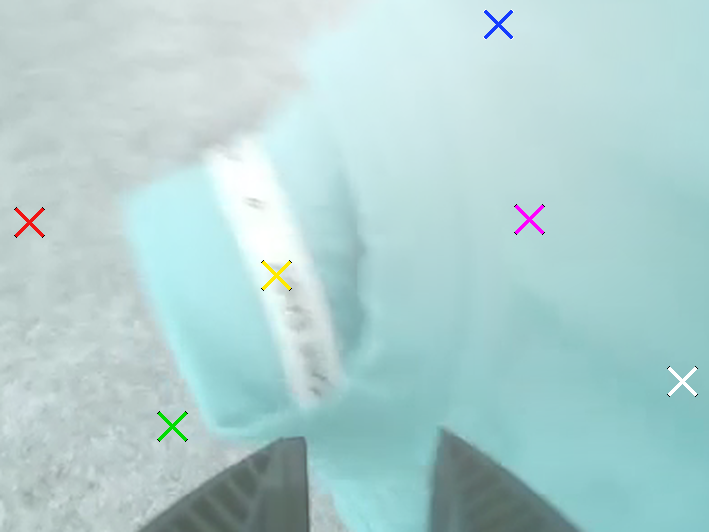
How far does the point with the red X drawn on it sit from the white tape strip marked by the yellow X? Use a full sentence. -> The segment joining the white tape strip marked by the yellow X and the point with the red X drawn on it has a length of 3.2 inches.
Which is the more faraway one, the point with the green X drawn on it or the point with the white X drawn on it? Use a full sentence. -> Between the point with the green X drawn on it and the point with the white X drawn on it, the more distant from the lens is the point with the green X drawn on it.
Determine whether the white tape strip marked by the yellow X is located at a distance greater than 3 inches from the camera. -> yes
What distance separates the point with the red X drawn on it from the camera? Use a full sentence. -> In this image, the depth of the point with the red X drawn on it is roughly 7.7 inches.
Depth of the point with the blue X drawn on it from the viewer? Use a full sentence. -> The distance between the lens and the point with the blue X drawn on it is 5.8 inches.
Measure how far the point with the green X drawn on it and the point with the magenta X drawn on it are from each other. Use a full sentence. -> The point with the green X drawn on it and the point with the magenta X drawn on it sit about 3.6 inches from each other.
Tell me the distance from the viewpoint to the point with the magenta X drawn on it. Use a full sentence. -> From where the picture was taken, the point with the magenta X drawn on it is about 5.9 inches away.
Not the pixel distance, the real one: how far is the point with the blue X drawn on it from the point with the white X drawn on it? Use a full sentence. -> The point with the blue X drawn on it and the point with the white X drawn on it are 2.8 inches apart.
